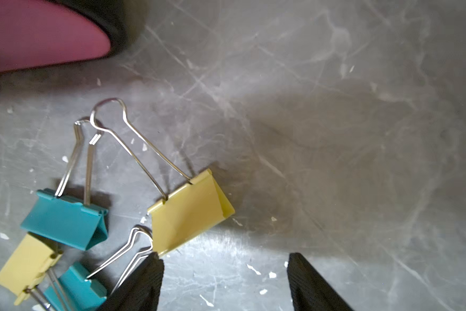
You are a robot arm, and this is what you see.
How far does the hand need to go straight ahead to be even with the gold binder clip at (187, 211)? 2.4 centimetres
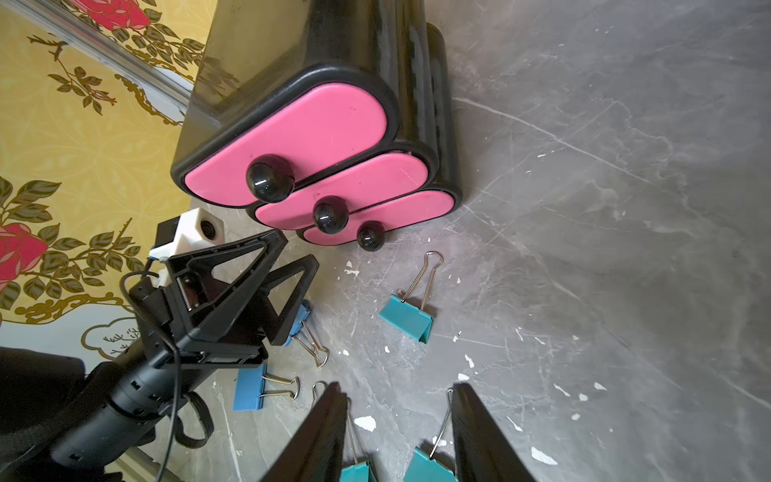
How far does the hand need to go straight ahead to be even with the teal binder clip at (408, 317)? 14.2 centimetres
